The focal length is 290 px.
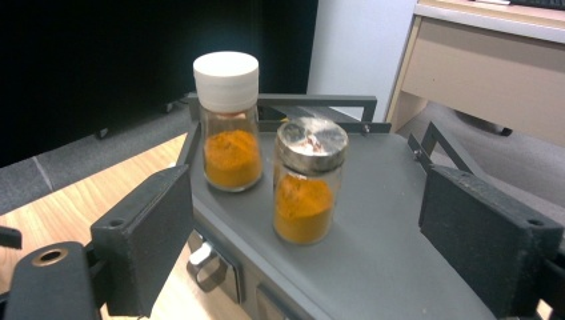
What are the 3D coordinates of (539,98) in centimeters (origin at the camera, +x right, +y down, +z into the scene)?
(107.3, -26.0, 120.3)

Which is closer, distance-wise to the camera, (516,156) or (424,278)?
(424,278)

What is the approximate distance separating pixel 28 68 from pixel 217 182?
4.206 feet

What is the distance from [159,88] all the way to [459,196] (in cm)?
167.8

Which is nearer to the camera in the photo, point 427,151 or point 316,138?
point 316,138

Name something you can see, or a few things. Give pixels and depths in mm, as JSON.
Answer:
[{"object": "shorter metal-capped jar", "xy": [307, 180], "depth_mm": 225}, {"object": "taller white-capped jar", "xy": [228, 131], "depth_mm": 273}, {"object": "raised rail", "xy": [293, 102], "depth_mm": 398}]

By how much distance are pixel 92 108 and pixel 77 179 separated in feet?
1.115

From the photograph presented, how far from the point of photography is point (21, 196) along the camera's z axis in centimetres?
124.4

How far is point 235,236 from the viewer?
0.257 meters

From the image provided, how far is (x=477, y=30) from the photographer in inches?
48.26

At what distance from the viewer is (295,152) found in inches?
8.34

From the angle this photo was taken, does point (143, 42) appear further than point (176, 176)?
Yes

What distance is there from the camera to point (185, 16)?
57.07 inches

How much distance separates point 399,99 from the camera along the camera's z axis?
5.414ft

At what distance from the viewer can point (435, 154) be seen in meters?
1.737

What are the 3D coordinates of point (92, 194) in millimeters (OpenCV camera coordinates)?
(-333, 59, 505)

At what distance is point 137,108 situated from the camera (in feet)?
5.007

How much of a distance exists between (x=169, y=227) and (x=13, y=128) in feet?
5.023
